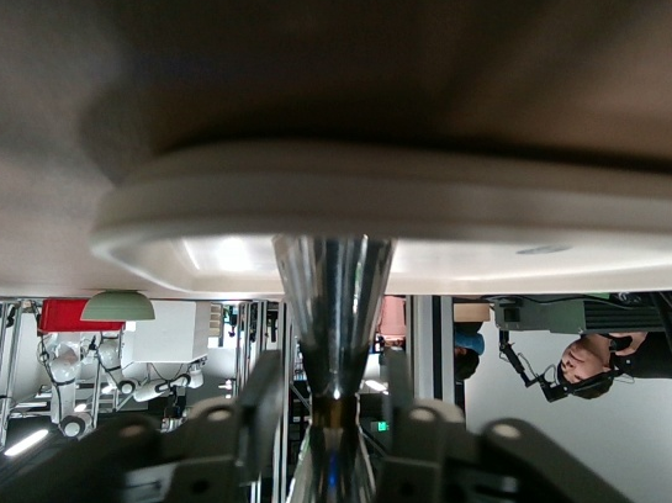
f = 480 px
Q: State the distance between the gripper fingertips and the metal jigger. Roughly is fine.
A: 7cm
